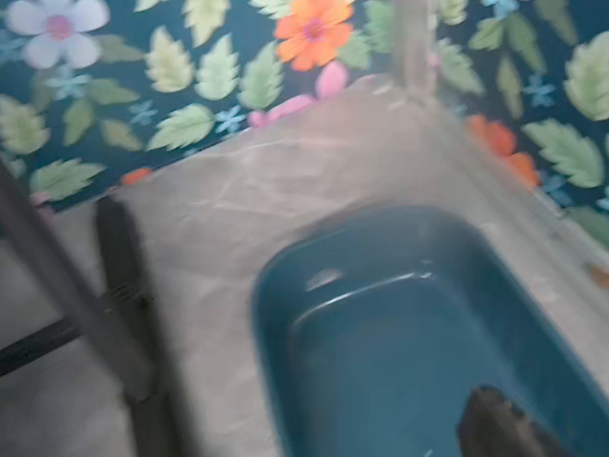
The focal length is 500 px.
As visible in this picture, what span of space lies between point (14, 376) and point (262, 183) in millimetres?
279

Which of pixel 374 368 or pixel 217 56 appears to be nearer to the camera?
pixel 374 368

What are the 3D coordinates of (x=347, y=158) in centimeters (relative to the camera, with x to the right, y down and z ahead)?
(4.0, -6.8, 51.4)

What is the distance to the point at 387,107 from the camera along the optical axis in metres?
0.56

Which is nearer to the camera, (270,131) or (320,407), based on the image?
(320,407)

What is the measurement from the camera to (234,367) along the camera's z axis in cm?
39.8

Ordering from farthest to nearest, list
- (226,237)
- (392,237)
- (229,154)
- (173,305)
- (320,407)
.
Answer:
(229,154) → (226,237) → (173,305) → (392,237) → (320,407)

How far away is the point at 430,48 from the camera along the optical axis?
1.737 ft

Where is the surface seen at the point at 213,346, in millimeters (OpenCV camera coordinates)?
(-75, 85, 409)

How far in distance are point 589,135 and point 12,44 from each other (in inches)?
19.28

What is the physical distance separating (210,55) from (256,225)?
0.17m

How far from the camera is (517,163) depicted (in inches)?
19.77

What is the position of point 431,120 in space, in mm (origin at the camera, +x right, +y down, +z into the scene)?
(126, -107, 538)

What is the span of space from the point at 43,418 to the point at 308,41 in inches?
16.40

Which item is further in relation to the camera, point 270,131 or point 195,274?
point 270,131

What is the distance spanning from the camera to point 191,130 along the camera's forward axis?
21.37 inches

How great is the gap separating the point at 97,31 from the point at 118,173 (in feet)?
0.54

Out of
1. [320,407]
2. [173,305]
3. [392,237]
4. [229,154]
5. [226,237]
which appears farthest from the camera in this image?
[229,154]

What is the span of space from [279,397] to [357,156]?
0.847 ft

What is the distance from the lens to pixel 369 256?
1.330 ft

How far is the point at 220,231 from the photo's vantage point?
0.48 meters

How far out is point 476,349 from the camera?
15.21 inches

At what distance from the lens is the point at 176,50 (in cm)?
47.2
